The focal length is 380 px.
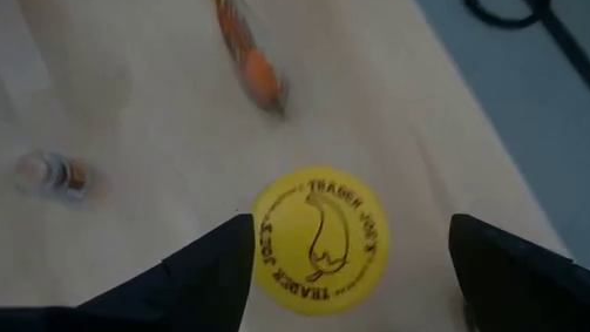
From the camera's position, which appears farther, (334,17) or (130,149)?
(130,149)

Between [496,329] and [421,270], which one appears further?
[421,270]

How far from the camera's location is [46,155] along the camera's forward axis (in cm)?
33.8

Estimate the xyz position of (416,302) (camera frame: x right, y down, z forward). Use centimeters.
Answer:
(7.4, 8.2, 22.6)

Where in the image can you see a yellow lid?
[320,239]

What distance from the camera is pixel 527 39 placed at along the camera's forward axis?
4.060 feet

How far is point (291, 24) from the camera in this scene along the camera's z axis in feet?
0.859

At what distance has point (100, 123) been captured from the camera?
0.397 meters

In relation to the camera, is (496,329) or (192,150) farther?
(192,150)

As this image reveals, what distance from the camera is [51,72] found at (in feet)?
1.338

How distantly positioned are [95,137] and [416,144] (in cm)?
31.9

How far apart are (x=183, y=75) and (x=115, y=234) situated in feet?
0.568

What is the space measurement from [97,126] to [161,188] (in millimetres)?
94

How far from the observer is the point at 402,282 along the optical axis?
0.750ft

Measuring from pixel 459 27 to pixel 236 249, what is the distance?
1.394 metres

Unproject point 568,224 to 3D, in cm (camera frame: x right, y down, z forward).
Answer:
(83.0, 17.9, 110.1)

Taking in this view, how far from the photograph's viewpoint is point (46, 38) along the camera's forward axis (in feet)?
1.361

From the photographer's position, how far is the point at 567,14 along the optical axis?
1.260 m
